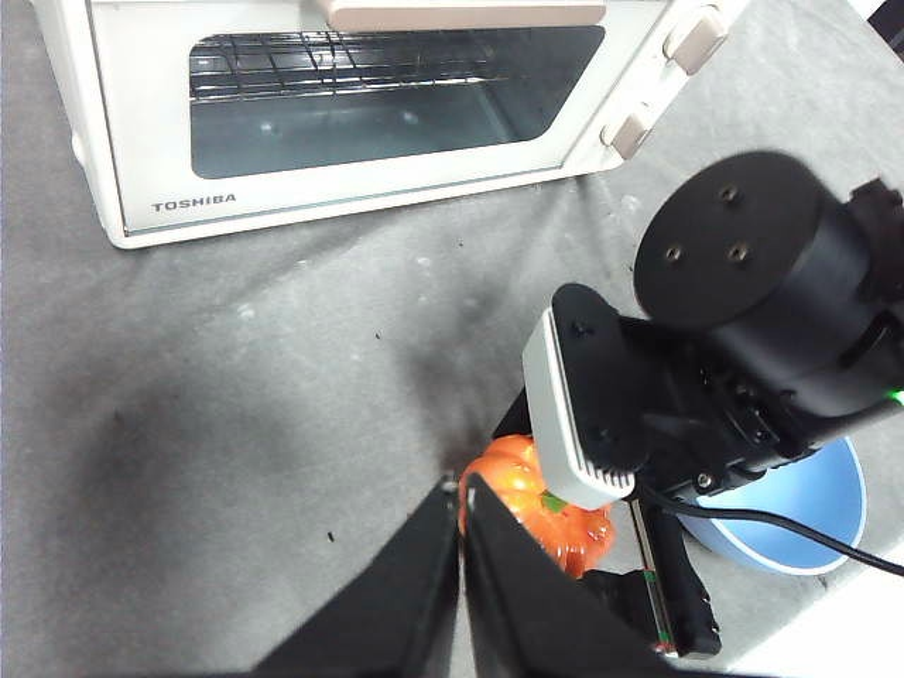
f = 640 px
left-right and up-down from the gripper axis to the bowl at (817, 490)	Right by 23.0 cm, down by 16.6 cm
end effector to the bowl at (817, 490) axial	24.3 cm
